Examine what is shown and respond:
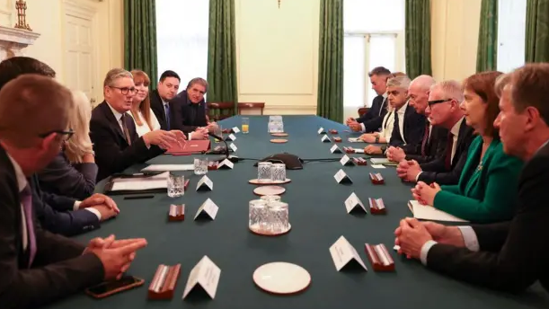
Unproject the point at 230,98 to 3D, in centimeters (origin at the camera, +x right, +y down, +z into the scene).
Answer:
(-72, -92, 818)

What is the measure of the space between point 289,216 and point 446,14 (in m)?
6.69

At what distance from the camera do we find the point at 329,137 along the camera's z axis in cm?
457

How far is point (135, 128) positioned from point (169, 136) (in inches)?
30.3

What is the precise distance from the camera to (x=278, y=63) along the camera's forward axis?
8334 mm

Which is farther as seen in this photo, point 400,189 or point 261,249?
point 400,189

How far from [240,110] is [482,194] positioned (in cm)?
673

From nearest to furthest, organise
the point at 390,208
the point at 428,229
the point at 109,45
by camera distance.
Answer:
1. the point at 428,229
2. the point at 390,208
3. the point at 109,45

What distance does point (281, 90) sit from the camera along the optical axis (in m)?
8.40

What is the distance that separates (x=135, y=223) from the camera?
1819 mm

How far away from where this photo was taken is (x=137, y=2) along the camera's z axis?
309 inches

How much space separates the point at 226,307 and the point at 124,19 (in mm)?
7606

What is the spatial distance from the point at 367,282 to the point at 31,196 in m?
0.88

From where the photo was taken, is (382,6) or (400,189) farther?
(382,6)

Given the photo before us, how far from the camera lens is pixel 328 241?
5.28 ft

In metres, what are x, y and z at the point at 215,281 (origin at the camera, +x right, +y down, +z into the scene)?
(-0.15, 0.32, 1.26)

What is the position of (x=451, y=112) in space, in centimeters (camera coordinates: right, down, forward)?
(98, -23, 277)

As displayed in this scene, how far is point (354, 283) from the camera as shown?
1.28 m

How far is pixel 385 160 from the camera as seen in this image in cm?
325

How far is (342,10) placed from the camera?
7958 millimetres

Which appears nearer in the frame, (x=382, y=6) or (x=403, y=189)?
(x=403, y=189)

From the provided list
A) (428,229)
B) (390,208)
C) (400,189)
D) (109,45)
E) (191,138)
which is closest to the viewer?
(428,229)

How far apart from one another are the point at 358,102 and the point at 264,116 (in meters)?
2.03
